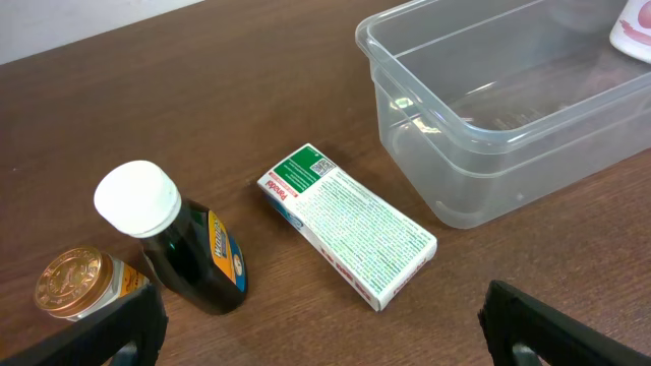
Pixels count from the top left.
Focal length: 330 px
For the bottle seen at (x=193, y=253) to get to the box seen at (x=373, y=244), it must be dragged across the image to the right.
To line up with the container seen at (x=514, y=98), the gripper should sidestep right.
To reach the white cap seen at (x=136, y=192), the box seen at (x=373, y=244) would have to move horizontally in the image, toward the left.
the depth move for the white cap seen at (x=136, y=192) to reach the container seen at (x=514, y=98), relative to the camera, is farther
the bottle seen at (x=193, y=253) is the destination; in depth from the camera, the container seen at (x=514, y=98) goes closer
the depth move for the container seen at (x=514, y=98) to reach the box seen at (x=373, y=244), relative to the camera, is closer
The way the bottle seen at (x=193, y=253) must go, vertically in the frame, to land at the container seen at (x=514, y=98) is up.
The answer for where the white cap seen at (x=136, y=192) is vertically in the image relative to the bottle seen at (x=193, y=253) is up.
